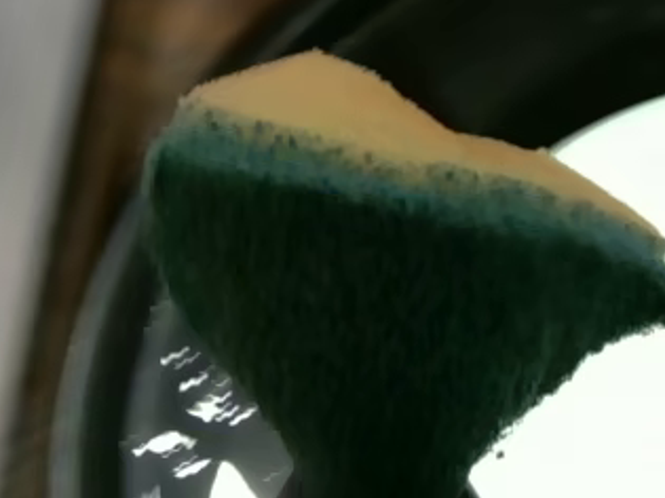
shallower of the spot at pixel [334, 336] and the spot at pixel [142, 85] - The spot at pixel [334, 336]
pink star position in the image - Not visible
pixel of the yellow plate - No yellow plate in view
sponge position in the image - [393, 342]
